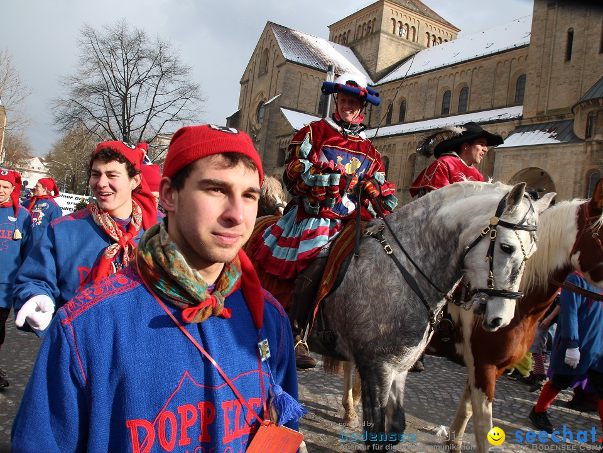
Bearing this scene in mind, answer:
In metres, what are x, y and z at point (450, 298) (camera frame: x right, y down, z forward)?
(1.16, 0.56, 3.50)

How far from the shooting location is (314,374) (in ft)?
21.5

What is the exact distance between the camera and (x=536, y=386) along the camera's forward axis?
6.91 meters

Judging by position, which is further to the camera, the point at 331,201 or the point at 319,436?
the point at 319,436

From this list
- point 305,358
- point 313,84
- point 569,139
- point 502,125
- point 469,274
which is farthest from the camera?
point 313,84

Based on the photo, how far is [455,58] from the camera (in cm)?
3764

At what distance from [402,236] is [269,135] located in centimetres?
3921

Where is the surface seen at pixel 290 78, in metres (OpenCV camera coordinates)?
(-1.08, -14.31, 43.14)

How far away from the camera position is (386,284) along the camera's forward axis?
3.38 meters

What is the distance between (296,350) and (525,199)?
220 centimetres

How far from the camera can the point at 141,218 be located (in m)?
3.18

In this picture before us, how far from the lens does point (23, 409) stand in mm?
1147

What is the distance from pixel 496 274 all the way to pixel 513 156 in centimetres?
2495

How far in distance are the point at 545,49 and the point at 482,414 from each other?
30119 mm

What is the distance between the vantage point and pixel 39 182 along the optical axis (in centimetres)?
781

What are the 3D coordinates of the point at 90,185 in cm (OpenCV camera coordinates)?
(-144, -28, 301)

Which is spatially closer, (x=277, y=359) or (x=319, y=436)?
(x=277, y=359)

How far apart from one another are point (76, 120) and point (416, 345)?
27.9m

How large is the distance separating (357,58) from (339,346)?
161 ft

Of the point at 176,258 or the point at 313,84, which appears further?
the point at 313,84

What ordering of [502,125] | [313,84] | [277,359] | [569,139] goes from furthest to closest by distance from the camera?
1. [313,84]
2. [502,125]
3. [569,139]
4. [277,359]

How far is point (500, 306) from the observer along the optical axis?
3.05 meters

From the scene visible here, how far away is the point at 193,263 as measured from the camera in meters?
1.37
